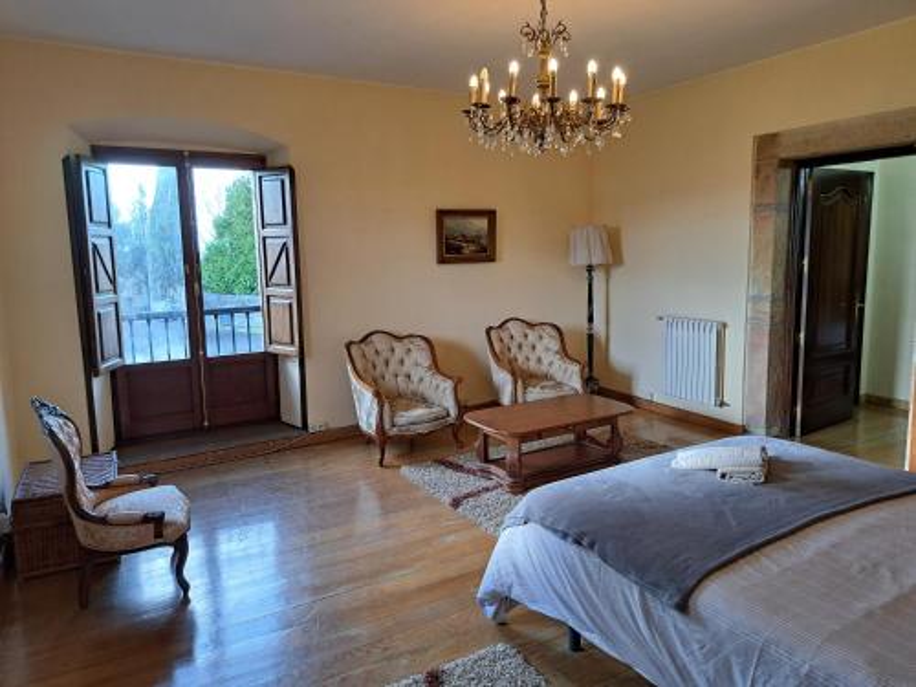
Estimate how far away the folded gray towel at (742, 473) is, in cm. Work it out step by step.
Edges: (717, 476), (767, 471)
True size: about 20.4 cm
Apparent size = sqrt((767 - 717)^2 + (476 - 471)^2) = 50 px
Focal length: about 640 px
Distance from the camera = focal length * true size / apparent size = 640 * 20.4 / 50 = 261.1 cm
